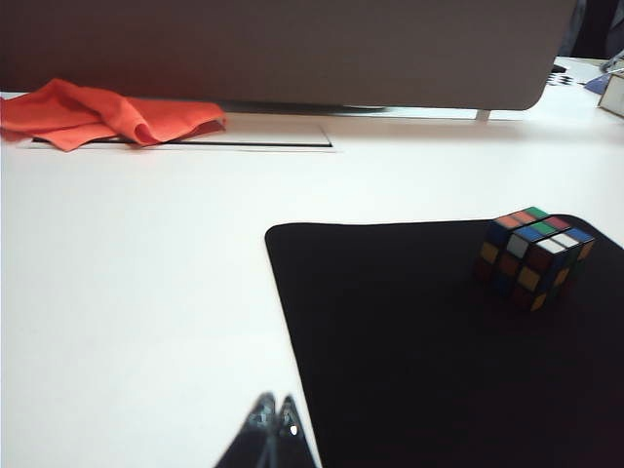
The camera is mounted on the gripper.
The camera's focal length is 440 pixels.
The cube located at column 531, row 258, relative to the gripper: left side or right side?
right

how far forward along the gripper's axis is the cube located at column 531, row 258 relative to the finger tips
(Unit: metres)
0.224 m

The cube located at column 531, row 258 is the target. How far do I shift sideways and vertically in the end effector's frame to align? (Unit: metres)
right by 0.168 m / down by 0.100 m

